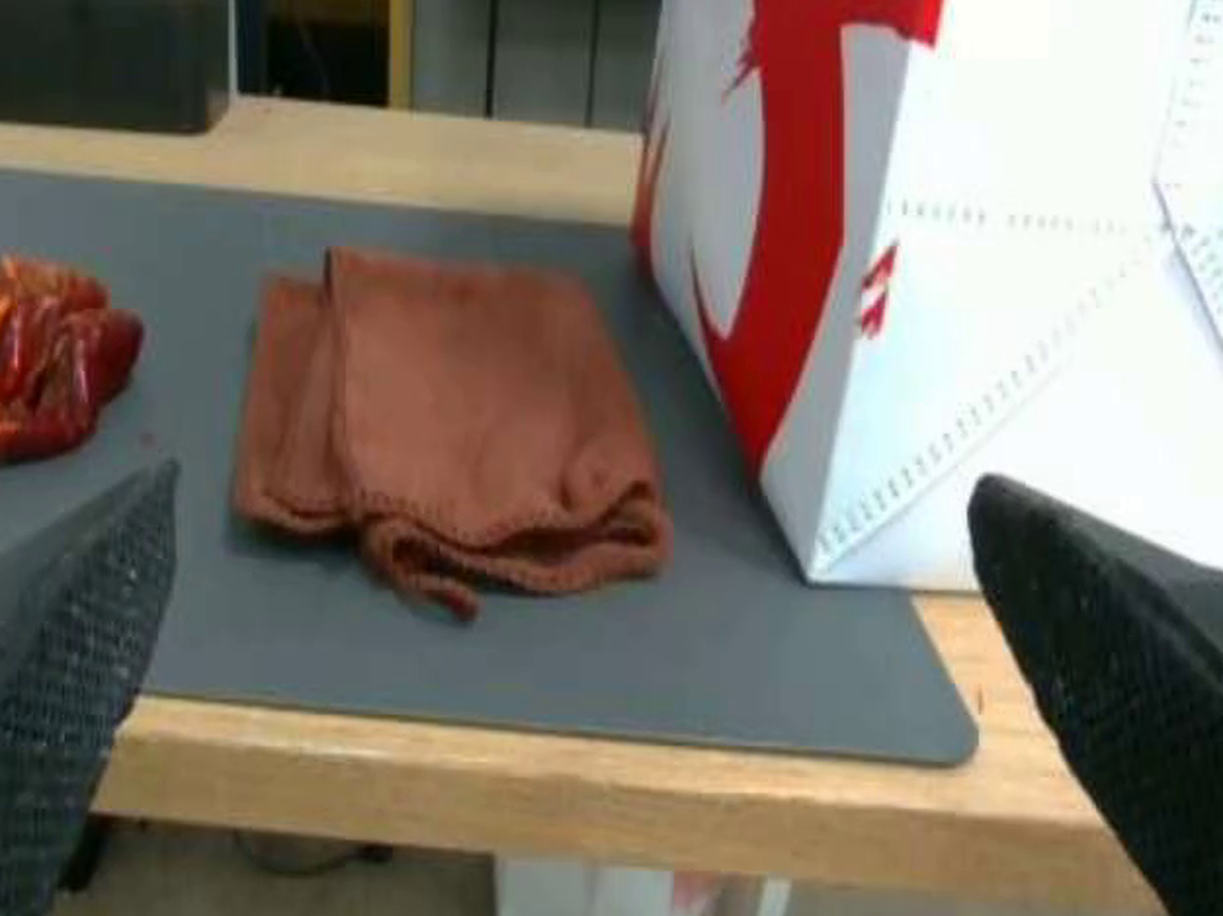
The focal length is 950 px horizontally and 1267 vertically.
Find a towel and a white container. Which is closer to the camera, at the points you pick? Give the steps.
Towel: pixel (444, 413), depth ≈ 35.3 cm
White container: pixel (1030, 182), depth ≈ 26.4 cm
Compare the depths: 26.4 < 35.3
Answer: white container
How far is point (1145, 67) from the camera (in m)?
0.249
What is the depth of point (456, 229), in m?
0.572
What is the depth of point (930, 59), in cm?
25.7
